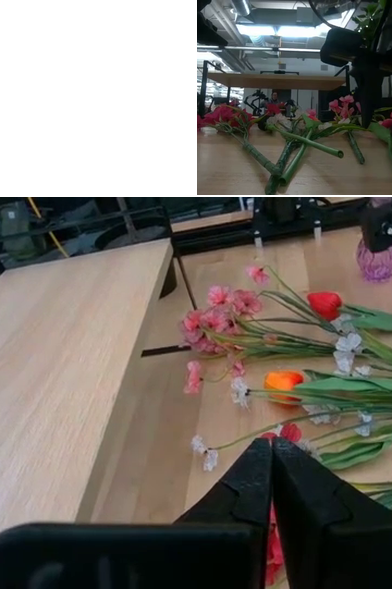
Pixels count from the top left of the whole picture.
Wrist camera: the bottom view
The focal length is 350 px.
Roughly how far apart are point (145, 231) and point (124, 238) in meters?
0.034

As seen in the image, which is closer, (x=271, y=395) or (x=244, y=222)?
(x=271, y=395)

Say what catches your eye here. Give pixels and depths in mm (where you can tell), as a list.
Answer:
- pink glass vase (378, 260)
- flowers (321, 382): 331 mm

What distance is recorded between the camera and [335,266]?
0.531m

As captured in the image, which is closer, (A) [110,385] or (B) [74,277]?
(A) [110,385]

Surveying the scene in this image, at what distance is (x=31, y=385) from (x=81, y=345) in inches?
1.72

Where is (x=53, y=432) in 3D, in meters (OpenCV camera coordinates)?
(-0.078, 0.022, 0.204)

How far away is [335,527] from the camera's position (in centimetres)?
5.6

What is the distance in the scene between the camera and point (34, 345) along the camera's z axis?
27.9 cm

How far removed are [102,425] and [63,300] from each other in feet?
0.571

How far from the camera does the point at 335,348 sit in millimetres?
384

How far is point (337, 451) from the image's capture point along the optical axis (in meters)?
0.305

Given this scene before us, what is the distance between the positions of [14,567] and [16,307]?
13.60 inches

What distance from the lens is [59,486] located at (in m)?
0.174

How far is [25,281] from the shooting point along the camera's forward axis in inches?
15.21

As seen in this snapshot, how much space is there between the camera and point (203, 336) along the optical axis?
444 millimetres

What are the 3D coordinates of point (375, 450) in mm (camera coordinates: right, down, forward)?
(154, 49, 286)

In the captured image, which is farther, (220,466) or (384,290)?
(384,290)
